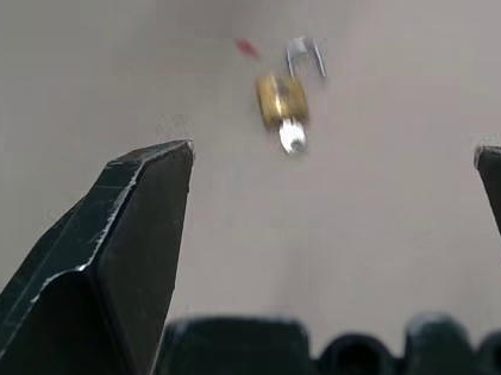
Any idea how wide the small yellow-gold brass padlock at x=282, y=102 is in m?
0.025 meters, roughly.
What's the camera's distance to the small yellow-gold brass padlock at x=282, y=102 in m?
About 0.245 meters from the camera.
